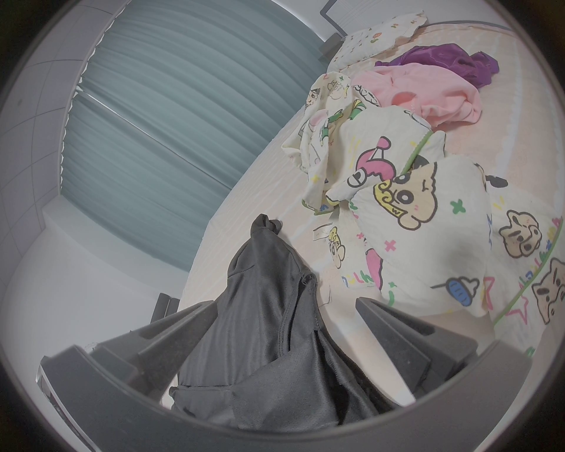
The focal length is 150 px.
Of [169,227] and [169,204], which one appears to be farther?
[169,227]

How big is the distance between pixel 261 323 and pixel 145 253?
2673 mm

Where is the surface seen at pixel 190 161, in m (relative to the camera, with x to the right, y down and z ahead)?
(-0.914, -0.646, 1.310)

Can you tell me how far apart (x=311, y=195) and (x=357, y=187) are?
0.128ft

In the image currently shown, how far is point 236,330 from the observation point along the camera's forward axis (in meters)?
0.221

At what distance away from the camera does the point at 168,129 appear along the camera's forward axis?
3.549ft

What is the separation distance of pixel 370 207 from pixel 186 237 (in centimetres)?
223.3

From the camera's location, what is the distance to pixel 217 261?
510 mm

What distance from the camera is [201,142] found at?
4.049ft

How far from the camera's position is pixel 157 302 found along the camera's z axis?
1580 millimetres

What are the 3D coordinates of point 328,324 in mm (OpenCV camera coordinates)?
(46, 97, 131)

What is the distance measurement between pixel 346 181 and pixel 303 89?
159.4cm

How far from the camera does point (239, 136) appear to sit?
1.274 meters

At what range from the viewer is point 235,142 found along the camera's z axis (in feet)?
4.266

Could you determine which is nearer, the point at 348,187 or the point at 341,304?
the point at 348,187

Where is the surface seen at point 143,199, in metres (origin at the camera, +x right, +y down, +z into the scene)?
(-1.650, -0.321, 1.416)

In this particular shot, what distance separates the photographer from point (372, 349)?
0.090 m

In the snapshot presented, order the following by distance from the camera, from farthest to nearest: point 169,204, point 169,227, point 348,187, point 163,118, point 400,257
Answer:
1. point 169,227
2. point 169,204
3. point 163,118
4. point 348,187
5. point 400,257

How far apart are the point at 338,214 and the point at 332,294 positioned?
0.088 m

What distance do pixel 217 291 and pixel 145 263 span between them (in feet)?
7.796

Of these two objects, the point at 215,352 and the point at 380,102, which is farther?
the point at 215,352

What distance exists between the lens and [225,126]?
1.200 m

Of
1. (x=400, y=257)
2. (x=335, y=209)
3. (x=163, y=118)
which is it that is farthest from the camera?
(x=163, y=118)
